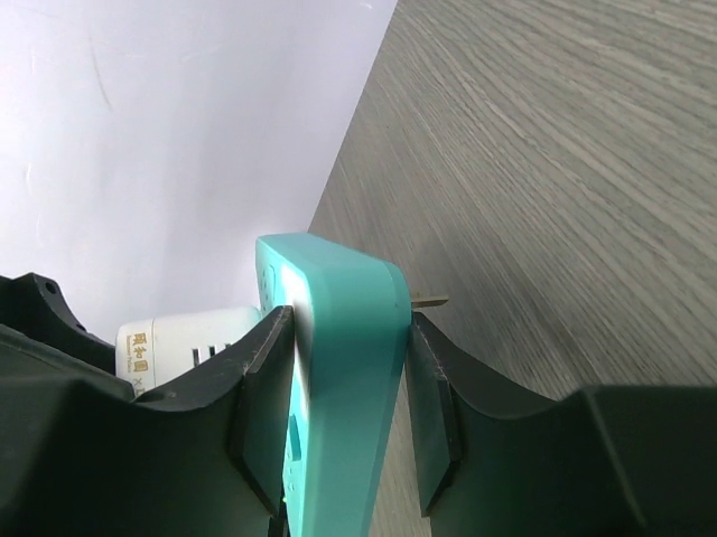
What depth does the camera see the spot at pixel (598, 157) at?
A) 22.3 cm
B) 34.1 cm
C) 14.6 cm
C

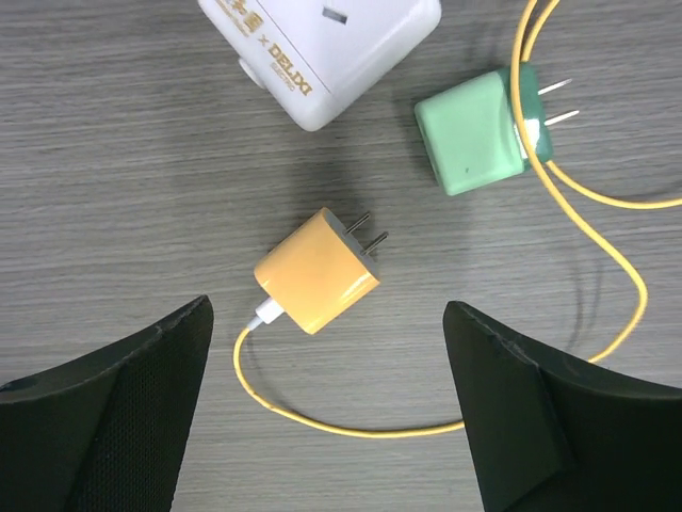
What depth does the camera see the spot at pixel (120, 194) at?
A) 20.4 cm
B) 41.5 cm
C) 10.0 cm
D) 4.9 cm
A

